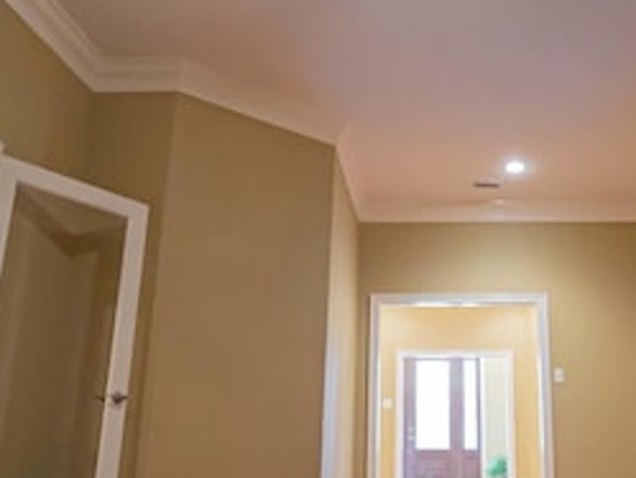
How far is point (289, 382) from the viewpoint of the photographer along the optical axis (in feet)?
14.5

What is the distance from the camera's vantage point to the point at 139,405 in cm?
393

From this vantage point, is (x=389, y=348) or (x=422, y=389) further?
(x=422, y=389)

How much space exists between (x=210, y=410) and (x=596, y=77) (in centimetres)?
295

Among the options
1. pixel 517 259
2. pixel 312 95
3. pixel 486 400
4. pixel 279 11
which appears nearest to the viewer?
pixel 279 11

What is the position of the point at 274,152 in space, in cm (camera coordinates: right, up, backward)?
(-25, 56, -465)

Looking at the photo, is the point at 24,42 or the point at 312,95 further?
the point at 312,95

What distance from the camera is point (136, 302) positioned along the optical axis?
3.96 metres

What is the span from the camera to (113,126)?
438cm

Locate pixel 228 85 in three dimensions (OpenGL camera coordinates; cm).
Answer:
(-51, 92, -442)

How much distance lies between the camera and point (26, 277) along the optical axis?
369 centimetres

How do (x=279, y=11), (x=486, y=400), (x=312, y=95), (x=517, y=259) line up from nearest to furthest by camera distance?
(x=279, y=11)
(x=312, y=95)
(x=517, y=259)
(x=486, y=400)

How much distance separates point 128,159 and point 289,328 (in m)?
1.37

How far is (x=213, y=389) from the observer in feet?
13.5

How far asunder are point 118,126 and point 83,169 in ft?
1.06

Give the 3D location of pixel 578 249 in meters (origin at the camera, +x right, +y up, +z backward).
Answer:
(2.31, -0.09, -5.97)

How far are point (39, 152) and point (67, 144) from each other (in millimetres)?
291

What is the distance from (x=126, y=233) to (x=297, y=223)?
3.64 ft

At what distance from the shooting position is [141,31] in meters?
4.03

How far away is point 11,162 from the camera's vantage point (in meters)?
3.51

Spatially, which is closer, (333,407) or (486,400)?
(333,407)

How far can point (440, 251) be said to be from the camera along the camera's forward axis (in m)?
6.22

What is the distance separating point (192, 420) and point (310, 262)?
4.03 feet
